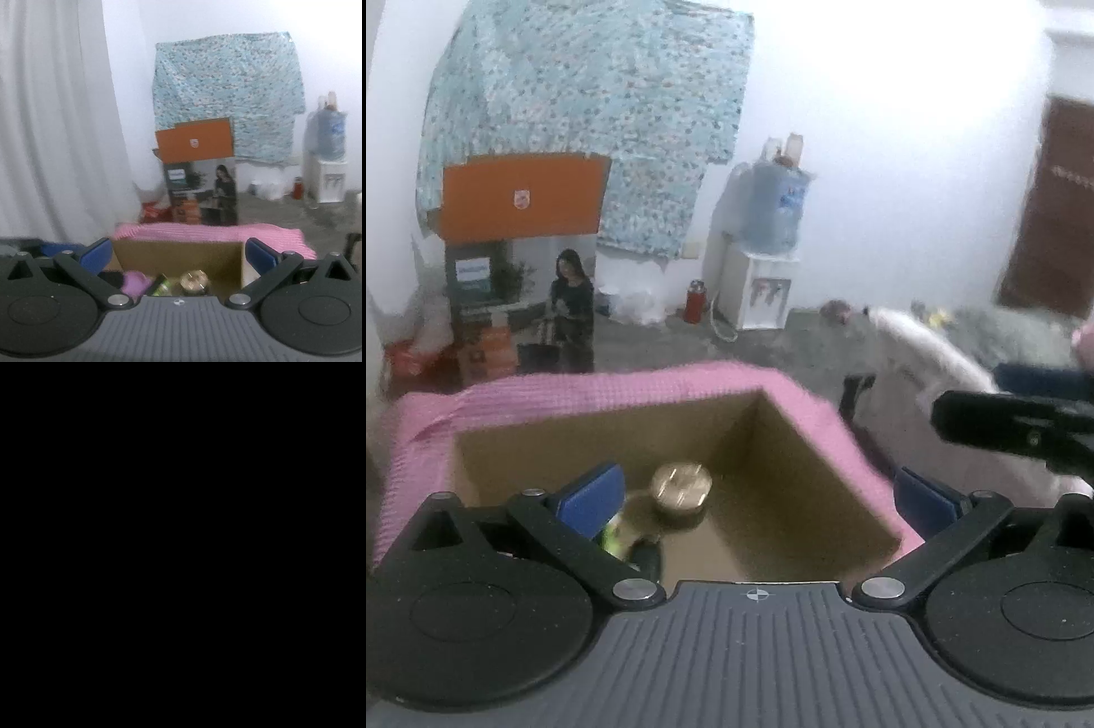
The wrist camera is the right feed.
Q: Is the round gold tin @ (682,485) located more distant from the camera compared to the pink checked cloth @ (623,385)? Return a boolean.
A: false
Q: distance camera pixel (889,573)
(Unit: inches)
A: 2.5 in
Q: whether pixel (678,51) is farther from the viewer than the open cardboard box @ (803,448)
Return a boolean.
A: true
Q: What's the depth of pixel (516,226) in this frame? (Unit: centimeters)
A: 93.5 cm
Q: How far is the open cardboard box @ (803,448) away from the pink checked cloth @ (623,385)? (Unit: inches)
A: 10.6 in
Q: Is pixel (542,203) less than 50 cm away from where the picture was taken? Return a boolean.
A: false
